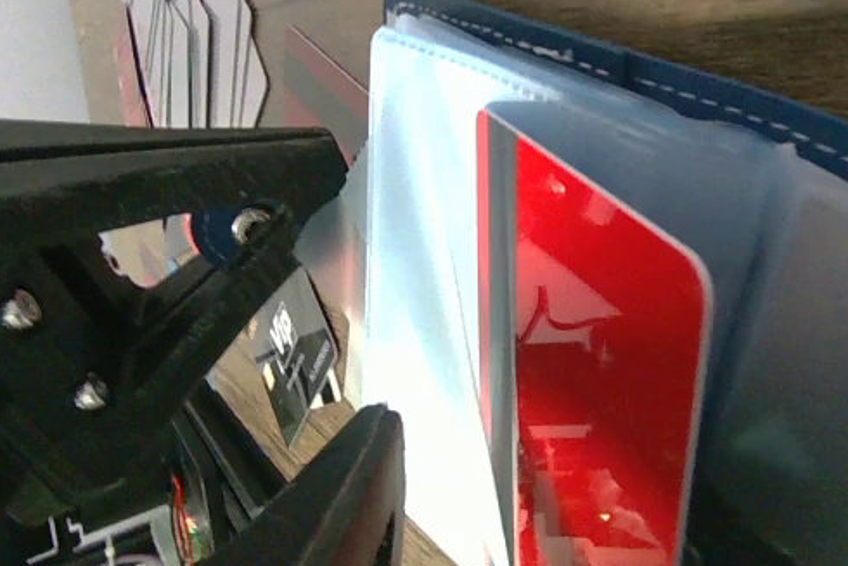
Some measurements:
Question: To make the dark VIP card at [293, 343] bump the red card at [613, 296] by a sideways shove, should the shove go leftward or rightward, as the camera sees it?
A: rightward
B: leftward
Answer: A

Question: If one person said the dark VIP card at [293, 343] is left of the red card at [613, 296] and another said the red card at [613, 296] is left of the dark VIP card at [293, 343], which claim would be right, the second claim or the first claim?
A: the first claim
B: the second claim
Answer: A

